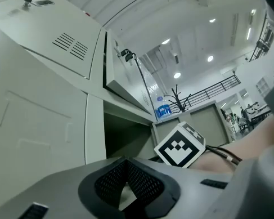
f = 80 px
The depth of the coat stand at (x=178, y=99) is 1.213 m.
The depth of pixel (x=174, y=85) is 5.952 m.
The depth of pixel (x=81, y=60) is 0.126 m.
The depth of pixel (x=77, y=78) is 0.108 m.
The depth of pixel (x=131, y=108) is 0.219 m.
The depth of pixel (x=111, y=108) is 0.166 m.
